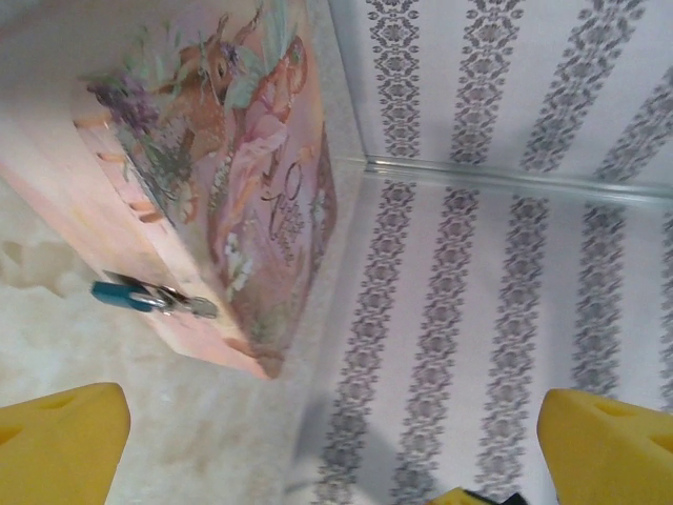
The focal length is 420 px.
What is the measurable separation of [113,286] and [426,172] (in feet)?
2.518

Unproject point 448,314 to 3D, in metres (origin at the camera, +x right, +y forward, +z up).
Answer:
(0.230, 0.800, -0.112)

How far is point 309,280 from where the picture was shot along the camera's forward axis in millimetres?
353

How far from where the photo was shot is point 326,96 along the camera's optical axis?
22.46 inches

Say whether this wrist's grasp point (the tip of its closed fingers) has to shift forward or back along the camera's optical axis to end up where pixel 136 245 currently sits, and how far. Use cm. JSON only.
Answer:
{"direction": "forward", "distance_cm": 9.1}

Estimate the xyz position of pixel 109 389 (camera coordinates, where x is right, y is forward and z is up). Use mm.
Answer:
(-47, 88, -29)

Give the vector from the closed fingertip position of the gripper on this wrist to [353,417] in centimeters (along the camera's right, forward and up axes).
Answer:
(4.4, 67.5, -26.6)

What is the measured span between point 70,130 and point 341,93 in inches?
21.74

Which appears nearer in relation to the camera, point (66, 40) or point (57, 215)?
point (66, 40)

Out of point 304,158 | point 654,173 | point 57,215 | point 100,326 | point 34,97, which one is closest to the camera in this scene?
point 34,97

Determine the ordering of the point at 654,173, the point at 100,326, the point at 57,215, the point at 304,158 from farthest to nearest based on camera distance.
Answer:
1. the point at 654,173
2. the point at 304,158
3. the point at 100,326
4. the point at 57,215

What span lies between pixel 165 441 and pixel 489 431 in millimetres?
584

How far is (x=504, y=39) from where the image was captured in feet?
1.860

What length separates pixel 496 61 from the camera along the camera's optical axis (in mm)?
604

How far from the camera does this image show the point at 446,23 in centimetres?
56.4

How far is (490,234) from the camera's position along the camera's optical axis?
834mm

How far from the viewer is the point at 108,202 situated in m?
0.162

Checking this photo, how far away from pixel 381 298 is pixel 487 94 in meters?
0.415

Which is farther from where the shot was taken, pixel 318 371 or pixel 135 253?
pixel 318 371

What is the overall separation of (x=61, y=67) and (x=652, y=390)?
2.919ft

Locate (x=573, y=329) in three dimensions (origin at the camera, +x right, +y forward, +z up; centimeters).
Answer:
(44.3, 74.4, -13.4)

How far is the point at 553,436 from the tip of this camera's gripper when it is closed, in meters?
0.049

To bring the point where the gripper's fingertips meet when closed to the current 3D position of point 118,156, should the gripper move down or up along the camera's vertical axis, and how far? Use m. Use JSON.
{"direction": "up", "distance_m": 0.068}

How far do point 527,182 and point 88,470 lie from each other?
902 mm

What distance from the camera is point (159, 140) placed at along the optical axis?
0.152 metres

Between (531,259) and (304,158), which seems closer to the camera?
(304,158)

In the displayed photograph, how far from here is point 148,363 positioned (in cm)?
30.1
